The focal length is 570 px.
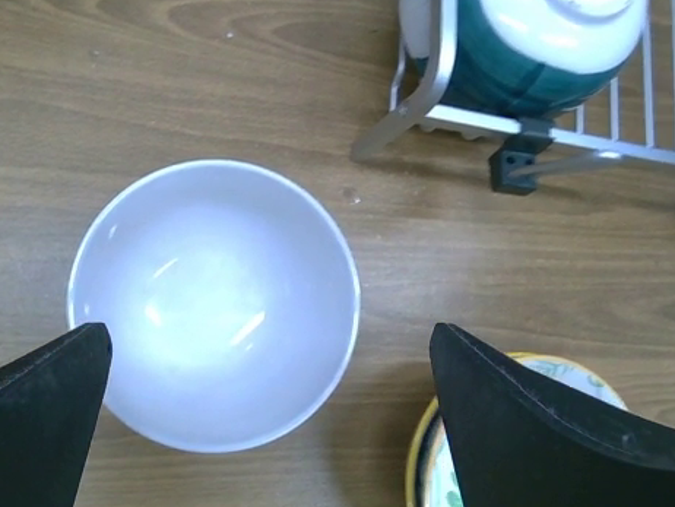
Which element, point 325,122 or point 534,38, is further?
point 325,122

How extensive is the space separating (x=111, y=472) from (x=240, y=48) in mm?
226

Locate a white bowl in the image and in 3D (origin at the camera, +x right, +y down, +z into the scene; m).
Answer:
(214, 303), at (-0.059, 0.024, 0.267)

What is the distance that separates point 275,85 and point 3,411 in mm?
251

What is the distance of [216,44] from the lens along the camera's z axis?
1.000ft

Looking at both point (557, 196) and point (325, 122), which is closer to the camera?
point (325, 122)

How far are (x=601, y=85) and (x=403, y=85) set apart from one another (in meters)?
0.107

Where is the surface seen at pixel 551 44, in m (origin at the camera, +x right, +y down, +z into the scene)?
(0.090, -0.088, 0.249)

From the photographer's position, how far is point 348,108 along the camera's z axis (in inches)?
12.79

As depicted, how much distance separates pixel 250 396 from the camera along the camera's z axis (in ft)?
0.795

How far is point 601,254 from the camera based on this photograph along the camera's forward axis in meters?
0.368

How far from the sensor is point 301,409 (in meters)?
0.224

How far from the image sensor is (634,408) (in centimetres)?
36.1

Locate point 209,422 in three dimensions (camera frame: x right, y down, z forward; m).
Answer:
(-0.051, 0.067, 0.221)

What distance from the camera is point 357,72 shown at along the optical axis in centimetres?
33.0

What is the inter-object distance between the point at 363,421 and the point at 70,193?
18.9 cm

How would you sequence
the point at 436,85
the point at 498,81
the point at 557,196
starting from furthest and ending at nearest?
the point at 557,196 > the point at 498,81 > the point at 436,85

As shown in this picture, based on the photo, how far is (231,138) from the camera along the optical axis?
0.985ft
